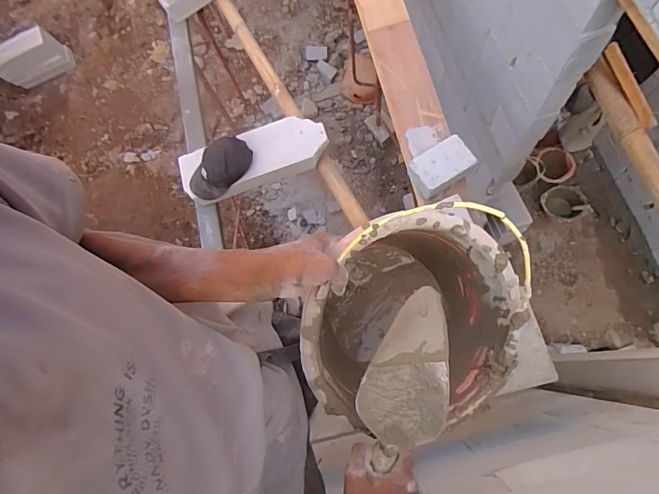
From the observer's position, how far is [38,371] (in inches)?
7.71

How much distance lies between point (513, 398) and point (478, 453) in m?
0.978

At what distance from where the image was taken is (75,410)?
0.206m

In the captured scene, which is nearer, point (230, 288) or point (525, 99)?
point (230, 288)

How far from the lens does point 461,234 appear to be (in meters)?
0.508

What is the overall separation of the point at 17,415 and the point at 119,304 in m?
0.108

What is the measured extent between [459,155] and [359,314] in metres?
1.033

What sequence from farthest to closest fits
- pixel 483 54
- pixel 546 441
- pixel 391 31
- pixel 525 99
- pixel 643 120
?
1. pixel 483 54
2. pixel 391 31
3. pixel 525 99
4. pixel 643 120
5. pixel 546 441

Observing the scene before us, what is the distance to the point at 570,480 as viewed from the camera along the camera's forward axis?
2.998 feet

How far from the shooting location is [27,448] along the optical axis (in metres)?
0.177

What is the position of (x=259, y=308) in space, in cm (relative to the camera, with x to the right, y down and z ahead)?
(-10.6, 9.4, 61.5)

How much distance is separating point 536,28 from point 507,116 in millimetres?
554

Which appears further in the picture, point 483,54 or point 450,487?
point 483,54

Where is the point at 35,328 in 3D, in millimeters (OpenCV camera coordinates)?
(-149, 41, 204)

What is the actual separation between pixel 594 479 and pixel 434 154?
1091 mm

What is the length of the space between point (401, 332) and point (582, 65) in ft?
4.598

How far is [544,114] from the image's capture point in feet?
5.306

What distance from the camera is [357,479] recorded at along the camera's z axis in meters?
0.428

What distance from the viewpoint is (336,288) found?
1.535 feet

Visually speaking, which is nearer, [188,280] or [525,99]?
[188,280]

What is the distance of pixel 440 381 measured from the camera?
40.8cm

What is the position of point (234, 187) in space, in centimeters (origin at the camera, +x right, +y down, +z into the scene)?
(-40.2, -25.3, 170.7)

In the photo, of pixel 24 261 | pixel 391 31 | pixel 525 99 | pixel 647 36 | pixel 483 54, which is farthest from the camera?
pixel 483 54
